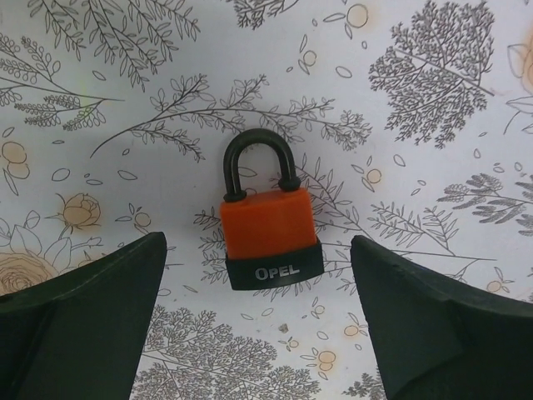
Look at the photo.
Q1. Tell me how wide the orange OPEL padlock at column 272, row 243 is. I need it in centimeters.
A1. approx. 4.0 cm

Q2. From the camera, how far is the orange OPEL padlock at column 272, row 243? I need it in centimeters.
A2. approx. 14.7 cm

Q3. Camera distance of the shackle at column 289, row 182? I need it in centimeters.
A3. approx. 15.0 cm

